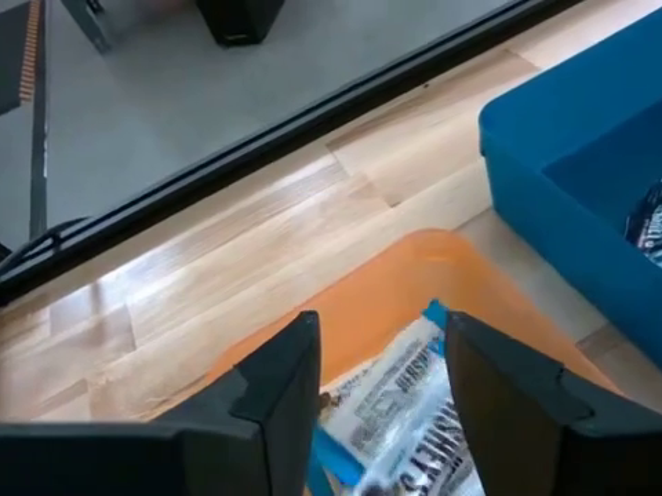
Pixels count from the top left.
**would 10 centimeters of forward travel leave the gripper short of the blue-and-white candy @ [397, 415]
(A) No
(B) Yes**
(A) No

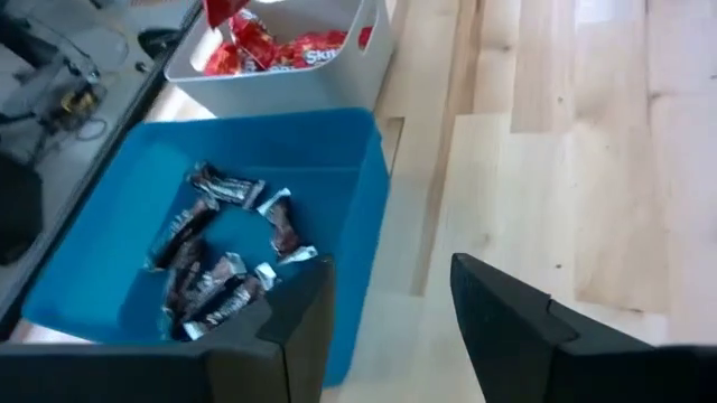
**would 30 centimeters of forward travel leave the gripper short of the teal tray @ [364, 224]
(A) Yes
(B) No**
(B) No

